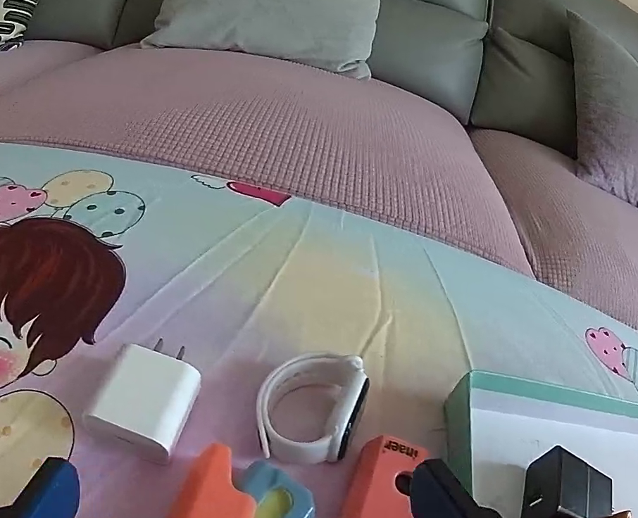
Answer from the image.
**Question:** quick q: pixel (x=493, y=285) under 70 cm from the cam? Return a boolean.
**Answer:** True

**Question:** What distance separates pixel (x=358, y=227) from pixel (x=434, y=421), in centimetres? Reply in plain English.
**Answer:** distance from pixel (x=358, y=227) to pixel (x=434, y=421) is roughly 17.3 cm

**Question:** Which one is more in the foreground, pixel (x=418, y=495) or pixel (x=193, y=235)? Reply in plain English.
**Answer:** Depth-wise, of pixel (x=418, y=495) and pixel (x=193, y=235), the nearer is pixel (x=418, y=495).

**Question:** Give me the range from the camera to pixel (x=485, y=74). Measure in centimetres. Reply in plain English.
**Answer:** From the lens, pixel (x=485, y=74) is about 84.6 cm away.

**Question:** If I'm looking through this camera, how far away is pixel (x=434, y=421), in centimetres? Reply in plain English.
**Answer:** Pixel (x=434, y=421) appears at a camera distance of 22.3 cm.

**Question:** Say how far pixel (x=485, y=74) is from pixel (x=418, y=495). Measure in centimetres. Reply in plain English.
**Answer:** The straight-line distance between pixel (x=485, y=74) and pixel (x=418, y=495) is 95.0 cm.

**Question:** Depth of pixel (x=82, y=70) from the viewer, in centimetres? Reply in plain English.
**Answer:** From the lens, pixel (x=82, y=70) is about 56.6 cm away.

